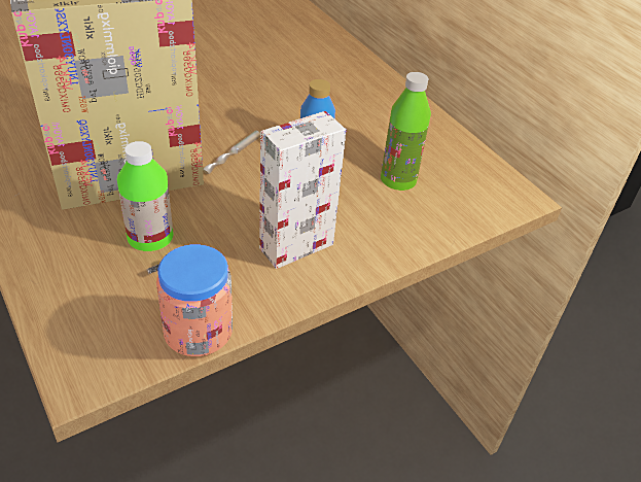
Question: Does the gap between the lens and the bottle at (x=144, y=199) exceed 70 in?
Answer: No.

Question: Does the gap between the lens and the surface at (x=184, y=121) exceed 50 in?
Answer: No.

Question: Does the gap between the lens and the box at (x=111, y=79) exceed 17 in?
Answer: Yes.

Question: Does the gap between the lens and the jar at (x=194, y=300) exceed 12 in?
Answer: Yes.

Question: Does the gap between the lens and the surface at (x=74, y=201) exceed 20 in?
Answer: Yes.

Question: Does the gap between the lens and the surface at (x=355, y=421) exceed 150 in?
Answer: No.

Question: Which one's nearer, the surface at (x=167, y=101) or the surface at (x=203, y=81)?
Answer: surface at (x=167, y=101)

